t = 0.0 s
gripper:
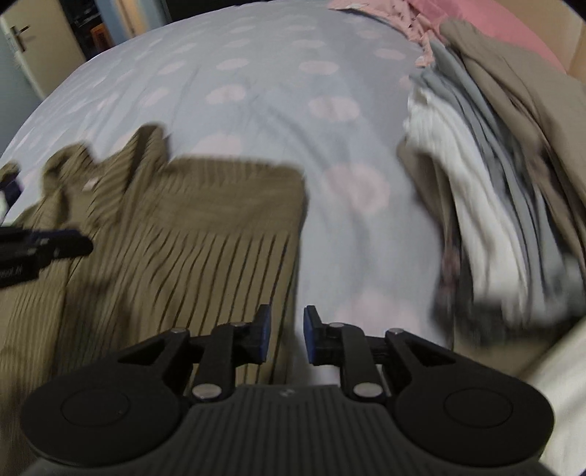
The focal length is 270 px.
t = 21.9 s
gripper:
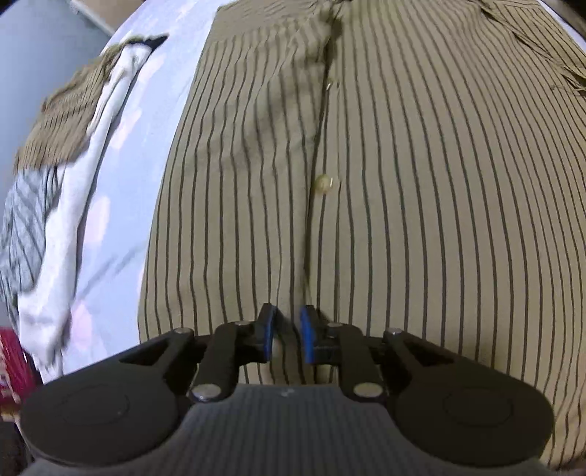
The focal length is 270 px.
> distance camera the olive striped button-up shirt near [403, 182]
6.3 inches.
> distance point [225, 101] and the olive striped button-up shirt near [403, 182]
6.3 inches.
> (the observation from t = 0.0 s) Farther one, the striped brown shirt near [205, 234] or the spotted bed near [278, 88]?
The spotted bed.
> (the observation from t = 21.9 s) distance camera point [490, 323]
4.9 inches.
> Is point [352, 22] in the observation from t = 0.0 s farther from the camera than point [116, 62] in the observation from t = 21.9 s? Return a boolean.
True
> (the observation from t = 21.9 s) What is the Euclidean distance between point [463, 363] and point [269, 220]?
5.5 inches.
